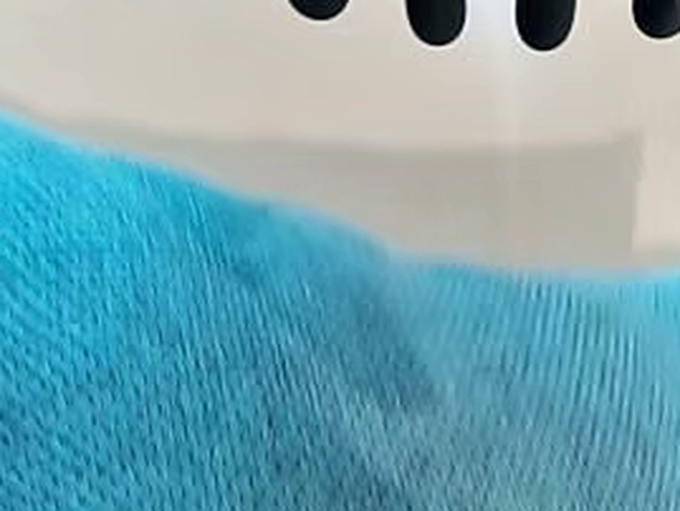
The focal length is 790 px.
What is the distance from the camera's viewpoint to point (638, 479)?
16.2cm

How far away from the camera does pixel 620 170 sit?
0.420 metres

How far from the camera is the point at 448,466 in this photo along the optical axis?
16.0 cm

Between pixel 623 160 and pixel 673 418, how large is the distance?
0.934 ft

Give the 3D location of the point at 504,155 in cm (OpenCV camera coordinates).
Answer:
(7.6, -4.6, 35.8)

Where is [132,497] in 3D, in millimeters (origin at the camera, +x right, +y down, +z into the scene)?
(-34, 41, 148)

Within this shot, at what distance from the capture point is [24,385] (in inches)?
5.85

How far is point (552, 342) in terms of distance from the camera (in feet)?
0.568

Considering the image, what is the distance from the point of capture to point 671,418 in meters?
0.165

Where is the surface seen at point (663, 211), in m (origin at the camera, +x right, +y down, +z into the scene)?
(0.193, -0.026, 0.447)

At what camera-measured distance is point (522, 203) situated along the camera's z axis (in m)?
0.366

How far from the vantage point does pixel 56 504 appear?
148 millimetres

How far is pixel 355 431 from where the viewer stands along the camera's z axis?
0.158 m
